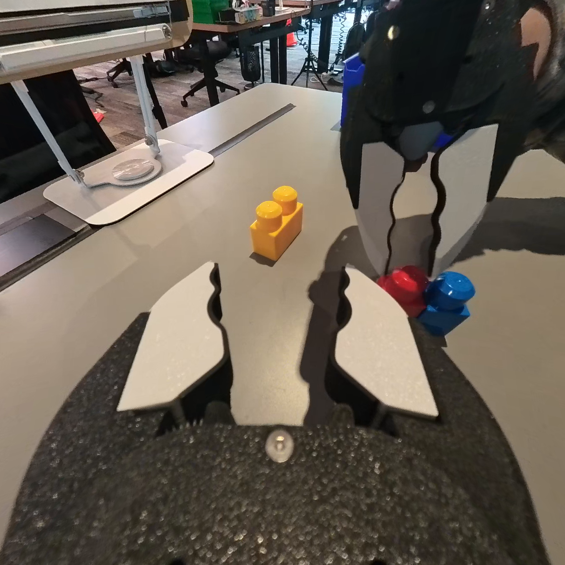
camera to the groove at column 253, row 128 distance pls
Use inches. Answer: 19.7
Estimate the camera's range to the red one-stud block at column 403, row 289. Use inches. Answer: 7.0
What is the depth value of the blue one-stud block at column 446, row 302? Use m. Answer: 0.179
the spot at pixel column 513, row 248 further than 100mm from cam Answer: yes
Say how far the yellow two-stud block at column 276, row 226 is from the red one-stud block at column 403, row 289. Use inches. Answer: 5.2
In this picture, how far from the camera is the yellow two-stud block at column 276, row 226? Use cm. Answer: 24.2
